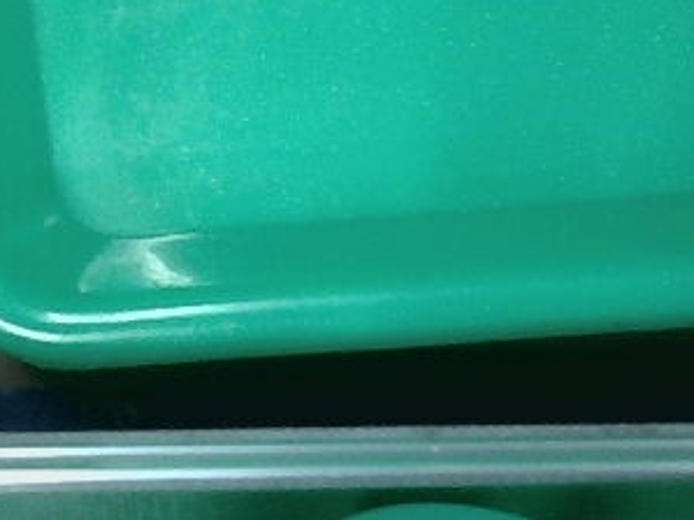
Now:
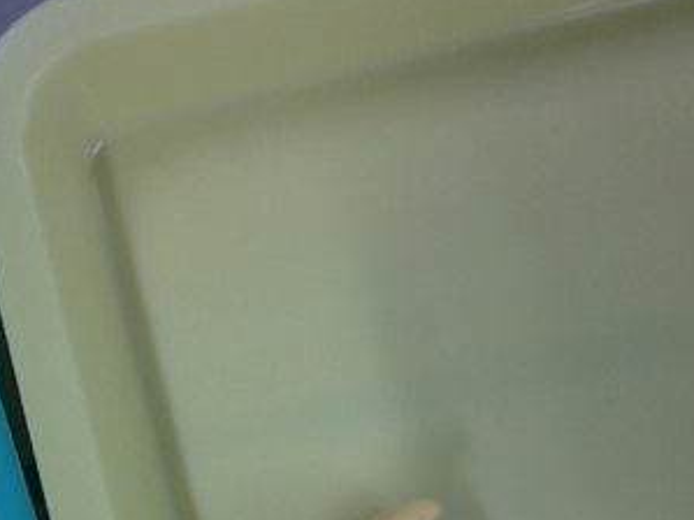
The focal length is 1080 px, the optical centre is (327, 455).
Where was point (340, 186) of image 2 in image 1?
out of view
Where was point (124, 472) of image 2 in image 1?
out of view
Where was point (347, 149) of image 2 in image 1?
out of view
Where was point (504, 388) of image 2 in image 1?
out of view
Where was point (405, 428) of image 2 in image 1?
out of view
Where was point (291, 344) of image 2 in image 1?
out of view
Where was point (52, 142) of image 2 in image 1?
out of view
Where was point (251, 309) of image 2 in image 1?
out of view
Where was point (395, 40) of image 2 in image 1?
out of view
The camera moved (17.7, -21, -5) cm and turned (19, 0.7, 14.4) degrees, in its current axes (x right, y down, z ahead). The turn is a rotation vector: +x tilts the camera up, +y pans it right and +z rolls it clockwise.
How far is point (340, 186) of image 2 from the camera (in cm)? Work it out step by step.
Same point in image 1: out of view, so can't triangulate
Depth ≈ 28.0 cm
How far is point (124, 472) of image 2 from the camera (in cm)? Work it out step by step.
Same point in image 1: out of view, so can't triangulate
Depth ≈ 25.8 cm
